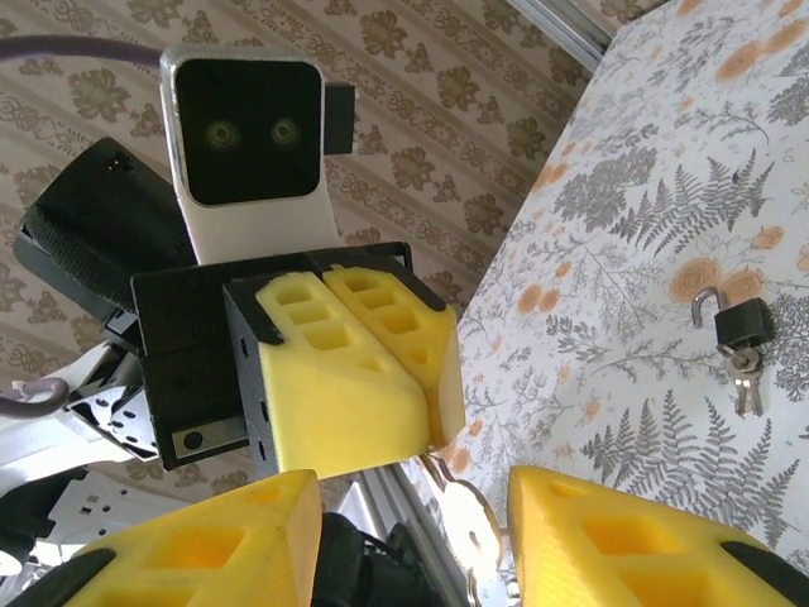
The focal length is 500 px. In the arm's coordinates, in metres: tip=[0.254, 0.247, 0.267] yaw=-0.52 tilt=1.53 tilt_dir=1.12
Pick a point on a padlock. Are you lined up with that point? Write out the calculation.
Padlock: pixel (742, 325)
Where the gripper would land if lowered straight down: right of the picture
Offset right in the picture: about 0.044 m, after correcting for the viewing angle (in raw pixels, the point is left of the landing spot)
Offset up in the picture: about 0.204 m
Picture right, in the arm's axes = (cos(yaw), sin(yaw)) = (cos(-0.52), sin(-0.52)) = (0.868, -0.497)
Picture up, in the arm's axes = (-sin(yaw), cos(yaw)) = (0.497, 0.868)
Move = offset right * picture right + offset up * picture up = 0.044 * (0.868, -0.497) + 0.204 * (0.497, 0.868) = (0.140, 0.155) m
Target = tip + move = (0.254, 0.247) + (0.140, 0.155) = (0.394, 0.402) m
Distance to move = sqrt(0.140^2 + 0.155^2) = 0.209 m
Lined up (within 0.02 m)? 0.209 >= 0.02, so no
